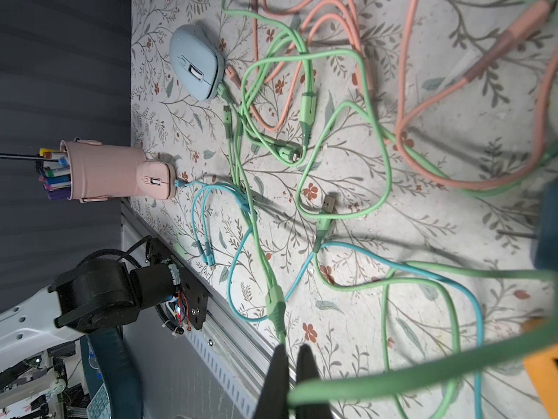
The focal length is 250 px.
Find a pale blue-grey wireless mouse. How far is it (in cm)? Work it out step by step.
Pixel: (197, 59)
Edges: (174, 32), (217, 89)
Size in the image = √((217 − 174)² + (89 − 32)²) = 71 px
Real size ≈ 9.0 cm
Distance from the camera = focal length × real size / size in the image = 250 × 9.0 / 71 = 31.7 cm
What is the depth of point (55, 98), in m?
0.47
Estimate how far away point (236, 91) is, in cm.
29.0
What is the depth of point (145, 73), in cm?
44.6
